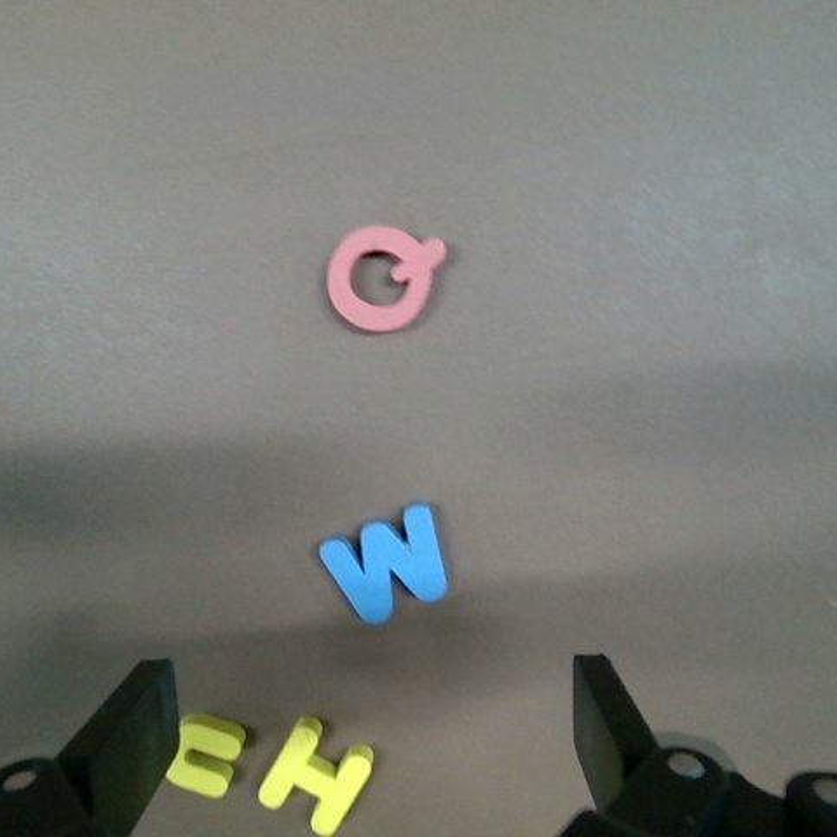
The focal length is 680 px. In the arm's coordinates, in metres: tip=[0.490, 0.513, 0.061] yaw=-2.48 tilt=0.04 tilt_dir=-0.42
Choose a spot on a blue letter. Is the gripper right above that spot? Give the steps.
Blue letter: at (414, 562)
Spot straight below the gripper: (388, 590)
Error right in the image ≈ 0.008 m
Error up in the image ≈ 0.009 m
Image right, in the arm's axes = (cos(yaw), sin(yaw)) = (cos(-2.48), sin(-2.48)) = (-0.789, -0.614)
Image up, in the arm's axes = (-sin(yaw), cos(yaw)) = (0.614, -0.789)
Move = error right × image right + error up × image up = 0.008 × (-0.789, -0.614) + 0.009 × (0.614, -0.789) = (-0.001, -0.012) m
New position = tip + move = (0.490, 0.513) + (-0.001, -0.012) = (0.489, 0.501) m
Distance to move = √((-0.001)² + (-0.012)²) = 0.012 m
Lined up (within 0.02 m)? 0.012 < 0.02, so yes
